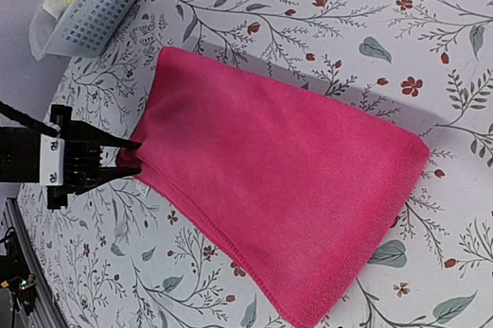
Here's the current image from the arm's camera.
[request] Any idea how wide the hot pink towel at column 297, row 181 is?
[reply] ~14.3 cm
[request] If I'm looking through this camera, how far away is the small white label at column 51, row 146?
[reply] ~21.5 cm
[request] How far away does the hot pink towel at column 297, row 181 sit from the point where this was shot?
[reply] ~23.5 cm
